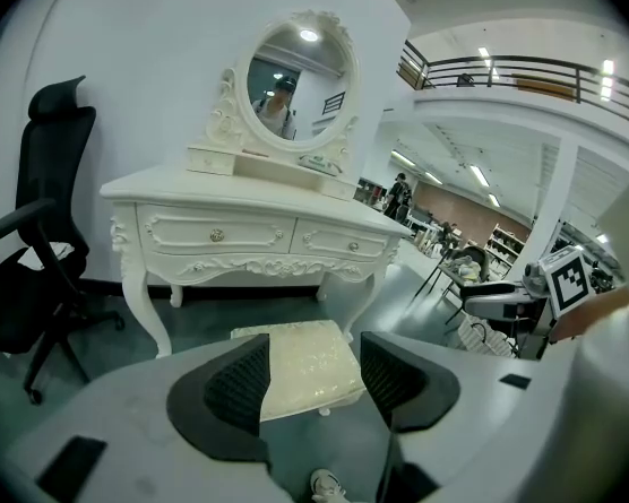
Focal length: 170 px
The depth of the stool at pixel column 309, row 366 is 15.7 in.
The range from the camera to the dressing table at pixel column 249, row 231 is 16.2 in.
The direct distance between the spot at column 411, row 149 and the dressing table at pixel column 249, row 231 works out to 214.2 in.
The camera is separated from the spot at column 360, row 216 by 21.5 in.
The actual distance between the spot at column 360, row 216 and the stool at pixel column 309, row 366 is close to 18.7 in.
In camera coordinates, the spot at column 309, row 315 has a depth of 43.2 in.
